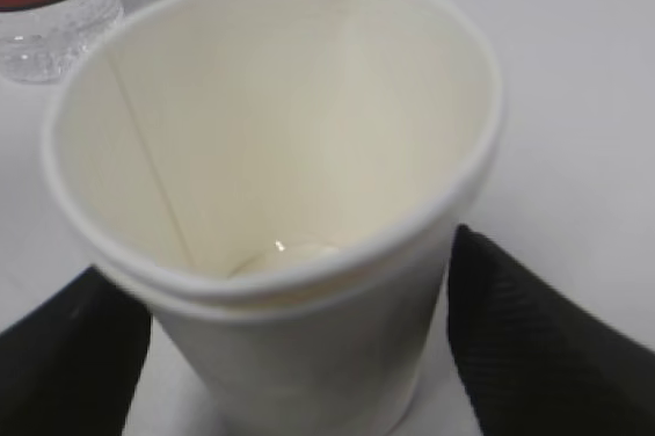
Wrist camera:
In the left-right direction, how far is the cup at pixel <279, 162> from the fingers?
left: 0.004 m
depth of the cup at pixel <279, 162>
0.144 m
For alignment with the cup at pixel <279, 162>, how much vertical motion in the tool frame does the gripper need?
up: 0.011 m
